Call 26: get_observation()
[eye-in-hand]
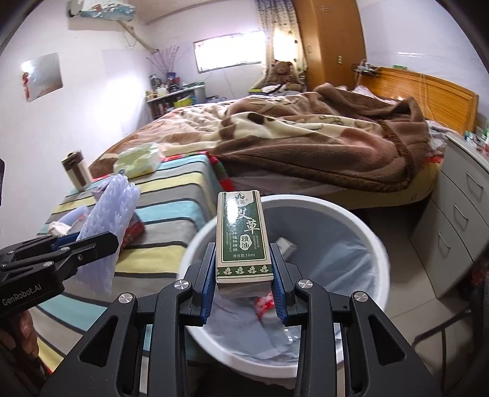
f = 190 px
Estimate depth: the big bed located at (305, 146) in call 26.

0.49 metres.

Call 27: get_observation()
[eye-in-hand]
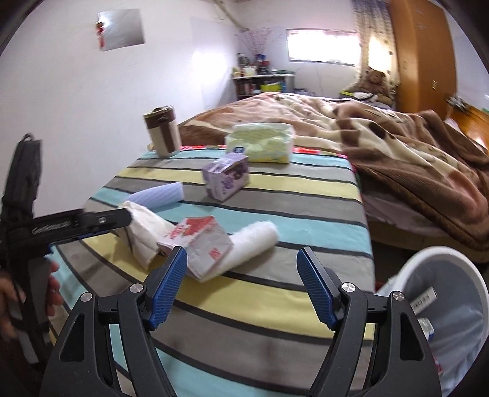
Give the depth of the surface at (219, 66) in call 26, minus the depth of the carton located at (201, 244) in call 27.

1.99 metres.

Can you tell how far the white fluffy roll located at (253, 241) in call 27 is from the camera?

0.19 metres.

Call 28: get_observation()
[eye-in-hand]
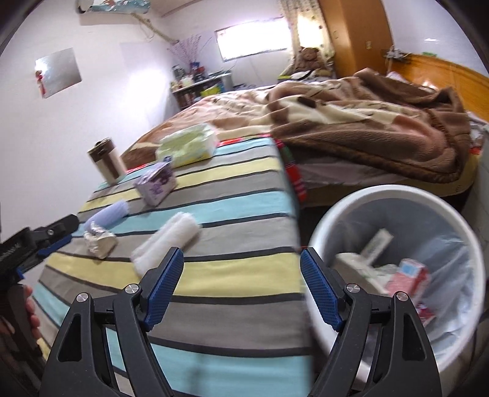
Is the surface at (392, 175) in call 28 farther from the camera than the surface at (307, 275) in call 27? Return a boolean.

True

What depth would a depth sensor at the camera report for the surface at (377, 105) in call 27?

1.48 metres.

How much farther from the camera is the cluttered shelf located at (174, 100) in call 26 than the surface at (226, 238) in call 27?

2.03 metres.

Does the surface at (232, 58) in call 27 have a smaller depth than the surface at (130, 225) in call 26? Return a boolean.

False

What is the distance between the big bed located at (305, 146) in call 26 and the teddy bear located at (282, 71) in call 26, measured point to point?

2.18 metres.

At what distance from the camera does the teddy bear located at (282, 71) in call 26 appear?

1.98 metres.

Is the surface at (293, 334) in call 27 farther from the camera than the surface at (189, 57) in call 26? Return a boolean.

False

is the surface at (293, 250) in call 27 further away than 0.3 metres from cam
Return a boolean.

False

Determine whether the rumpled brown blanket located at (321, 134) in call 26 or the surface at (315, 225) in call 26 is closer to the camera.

The surface at (315, 225) in call 26.

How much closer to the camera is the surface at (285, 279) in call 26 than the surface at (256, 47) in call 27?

1.89 metres.

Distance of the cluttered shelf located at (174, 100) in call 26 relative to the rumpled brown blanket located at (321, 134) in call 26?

2.31 metres.

